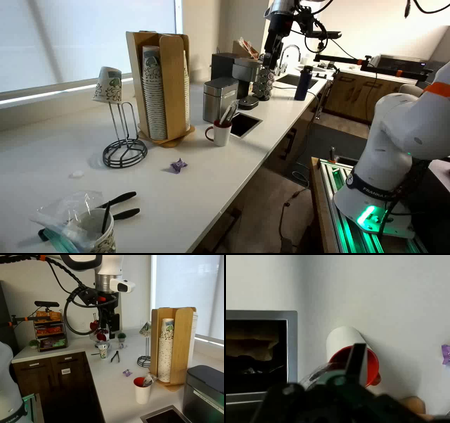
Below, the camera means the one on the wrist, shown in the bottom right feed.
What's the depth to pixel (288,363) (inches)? I'd say 23.3 inches.
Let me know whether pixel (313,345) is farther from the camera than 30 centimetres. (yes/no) Yes
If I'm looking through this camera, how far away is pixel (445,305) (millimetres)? Pixel (445,305) sits about 576 millimetres away.
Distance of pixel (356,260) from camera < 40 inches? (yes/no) Yes
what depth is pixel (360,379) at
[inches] Somewhere near 5.1 inches.
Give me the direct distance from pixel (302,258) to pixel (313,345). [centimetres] Just about 16.9 centimetres.
